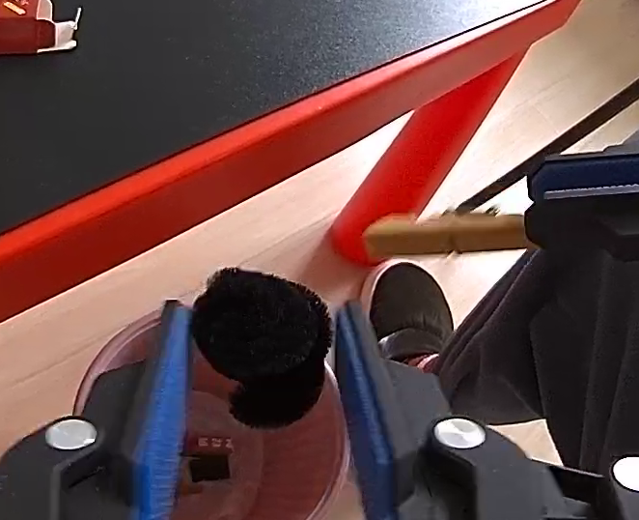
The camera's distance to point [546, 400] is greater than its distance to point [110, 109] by 139mm.
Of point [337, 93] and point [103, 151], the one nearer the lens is point [103, 151].
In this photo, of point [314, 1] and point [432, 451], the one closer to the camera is point [432, 451].
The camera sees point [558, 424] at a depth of 329mm.
